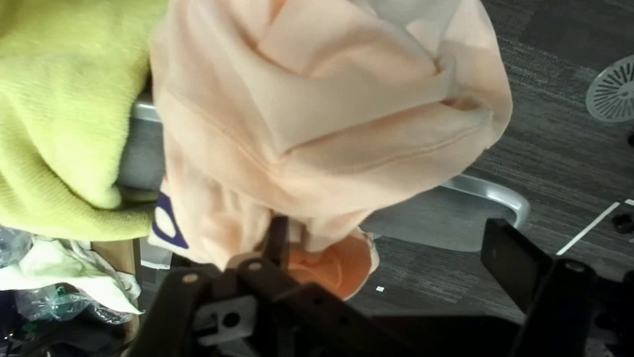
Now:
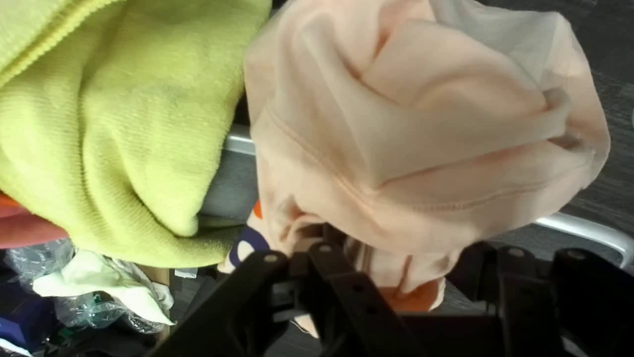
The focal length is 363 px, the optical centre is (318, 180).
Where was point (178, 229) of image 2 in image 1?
[94, 200]
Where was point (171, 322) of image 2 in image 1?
[139, 311]
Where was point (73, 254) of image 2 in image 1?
[31, 245]
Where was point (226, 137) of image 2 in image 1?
[133, 105]
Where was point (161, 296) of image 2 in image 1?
[127, 286]
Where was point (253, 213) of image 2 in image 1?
[164, 179]
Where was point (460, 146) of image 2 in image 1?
[345, 106]
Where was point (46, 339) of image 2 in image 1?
[9, 334]
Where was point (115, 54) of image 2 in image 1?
[19, 22]
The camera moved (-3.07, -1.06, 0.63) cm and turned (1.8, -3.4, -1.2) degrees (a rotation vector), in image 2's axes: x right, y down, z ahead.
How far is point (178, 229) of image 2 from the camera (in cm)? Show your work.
Match in image 1: (94, 200)
Lens distortion: small
Corrected for the turn = (94, 200) rotated by (-1.8, 3.4, 1.2) degrees = (122, 206)
Shift in x = 122 − 178 = -56 px
Pixels from centre = 122 − 318 = -196 px
Depth = (focal length × move right − pixels from centre × move ahead) ÷ shift = (363 × (-3.07) − (-196) × 0.63) ÷ (-56) = (-1114.41 − (-123.48)) ÷ (-56) = -990.93 ÷ (-56) = 17.7 cm
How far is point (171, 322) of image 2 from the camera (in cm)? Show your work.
Match in image 1: (139, 311)
Lens distortion: small
Corrected for the turn = (139, 311) rotated by (-1.8, 3.4, 1.2) degrees = (160, 317)
Shift in x = 160 − 171 = -11 px
Pixels from centre = 160 − 318 = -158 px
Depth = (focal length × move right − pixels from centre × move ahead) ÷ shift = (363 × (-3.07) − (-158) × 0.63) ÷ (-11) = (-1114.41 − (-99.54)) ÷ (-11) = -1014.87 ÷ (-11) = 92.3 cm
